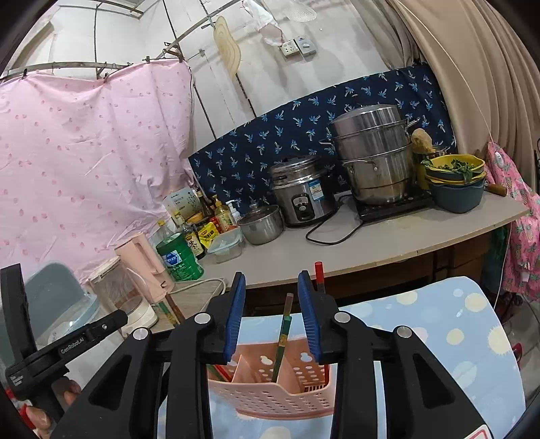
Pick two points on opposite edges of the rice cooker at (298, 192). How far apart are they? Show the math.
Actual size ≈ 21.6 cm
Edge pixels: (276, 198), (328, 184)
Size in the image = √((328 - 276)² + (198 - 184)²) = 54 px
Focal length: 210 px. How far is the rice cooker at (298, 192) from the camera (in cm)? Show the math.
Depth = focal length · actual size / size in the image = 210 · 21.6 / 54 = 84.0 cm
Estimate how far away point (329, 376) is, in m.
0.196
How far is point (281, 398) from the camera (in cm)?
19.4
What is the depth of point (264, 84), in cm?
96.0
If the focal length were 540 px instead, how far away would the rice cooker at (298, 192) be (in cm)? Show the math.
Depth = focal length · actual size / size in the image = 540 · 21.6 / 54 = 216.0 cm
